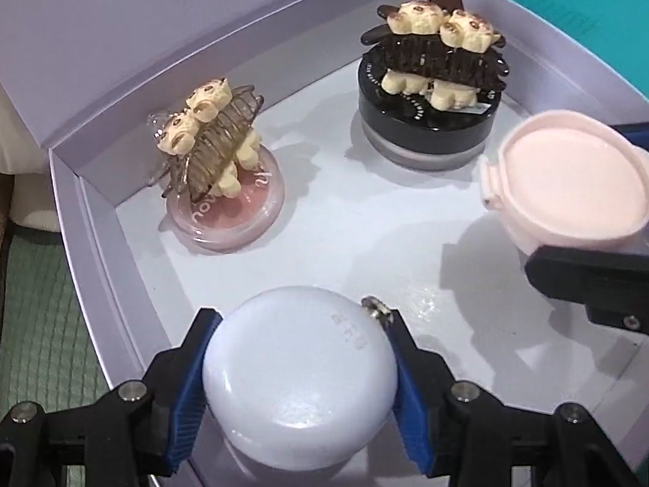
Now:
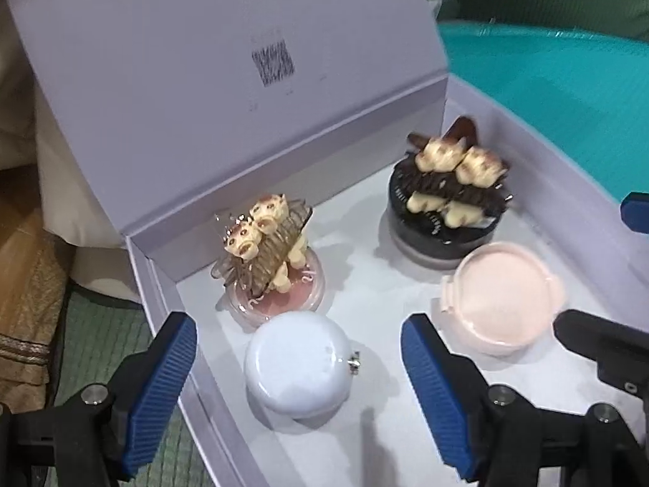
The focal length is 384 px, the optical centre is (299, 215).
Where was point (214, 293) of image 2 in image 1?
[156, 213]
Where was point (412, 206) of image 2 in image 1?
[388, 86]
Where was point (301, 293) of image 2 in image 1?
[255, 199]
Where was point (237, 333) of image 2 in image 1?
[183, 255]
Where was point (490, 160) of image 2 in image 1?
[480, 21]
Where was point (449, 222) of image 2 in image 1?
[435, 104]
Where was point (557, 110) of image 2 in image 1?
[544, 12]
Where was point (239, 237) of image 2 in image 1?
[171, 129]
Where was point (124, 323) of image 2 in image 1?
[61, 261]
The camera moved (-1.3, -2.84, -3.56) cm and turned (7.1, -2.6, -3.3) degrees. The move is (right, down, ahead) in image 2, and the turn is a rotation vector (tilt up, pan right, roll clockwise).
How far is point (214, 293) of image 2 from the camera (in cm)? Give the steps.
Match in image 1: (156, 213)
Lens distortion: too large to triangulate
Depth: about 21.9 cm
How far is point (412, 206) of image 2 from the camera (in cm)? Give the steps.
Match in image 1: (388, 86)
Lens distortion: too large to triangulate
Depth: about 18.6 cm
